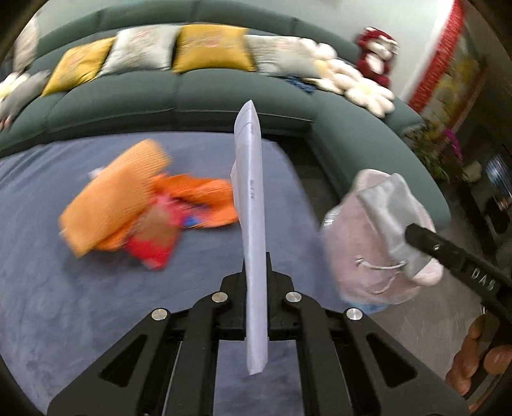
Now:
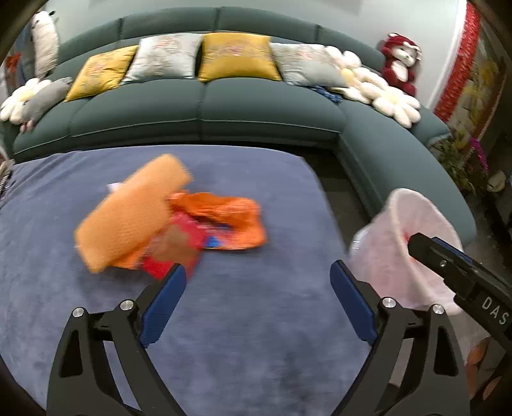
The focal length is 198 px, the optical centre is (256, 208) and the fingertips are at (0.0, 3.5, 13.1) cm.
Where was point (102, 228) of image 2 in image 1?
[86, 211]
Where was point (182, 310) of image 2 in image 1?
[165, 288]
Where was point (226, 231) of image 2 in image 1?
[204, 210]
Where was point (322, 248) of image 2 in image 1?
[297, 225]
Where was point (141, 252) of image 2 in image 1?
[124, 234]
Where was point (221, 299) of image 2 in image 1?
[202, 274]
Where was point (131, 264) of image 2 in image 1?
[113, 246]
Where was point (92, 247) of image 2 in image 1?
[77, 231]
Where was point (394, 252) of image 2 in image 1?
[365, 226]
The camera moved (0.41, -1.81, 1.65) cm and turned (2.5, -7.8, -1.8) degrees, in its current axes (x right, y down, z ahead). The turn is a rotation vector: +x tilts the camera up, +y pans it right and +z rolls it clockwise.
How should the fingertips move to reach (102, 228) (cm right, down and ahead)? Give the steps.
In image 1: (86, 211)
Lens distortion: too large to triangulate
Estimated depth ≈ 18.3 cm
Right of the camera ≈ -18.5 cm
Down from the camera ≈ 2.5 cm
From the fingertips = (right, down, depth) − fingertips = (-18.5, 2.5, 18.3) − (0.0, 3.5, 13.1) = (-18.5, -1.0, 5.2) cm
Is that point where the fingertips would close? no
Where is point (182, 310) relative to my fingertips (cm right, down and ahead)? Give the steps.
In image 1: (165, 288)
Lens distortion: too large to triangulate
Estimated depth ≈ 20.4 cm
Right of the camera ≈ -9.0 cm
Down from the camera ≈ 12.4 cm
From the fingertips = (right, down, depth) − fingertips = (-9.0, 12.4, 20.4) − (0.0, 3.5, 13.1) = (-9.0, 8.9, 7.3) cm
Is that point where the fingertips would close? no
